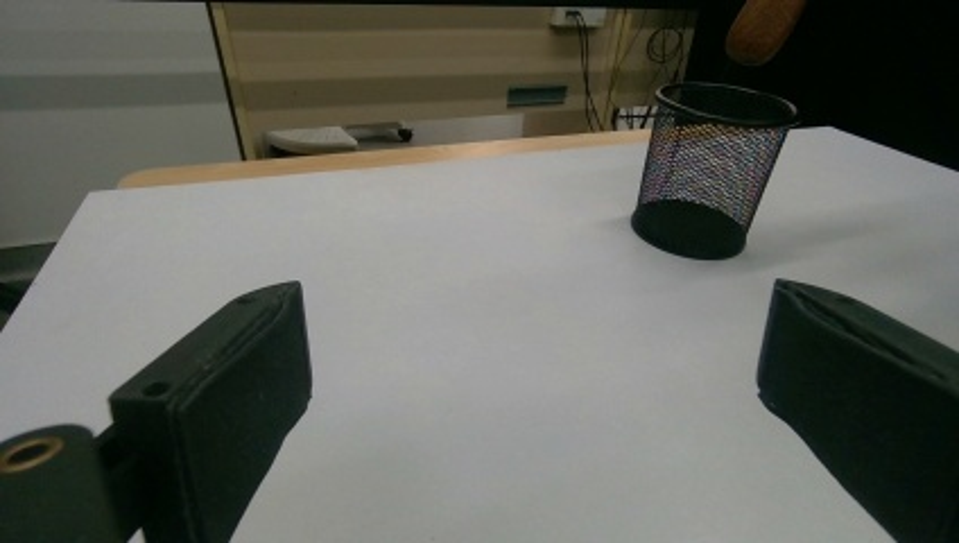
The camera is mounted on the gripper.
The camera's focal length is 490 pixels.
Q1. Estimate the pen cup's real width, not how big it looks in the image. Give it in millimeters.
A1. 76 millimeters wide.

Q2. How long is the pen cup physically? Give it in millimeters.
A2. 123 millimeters.

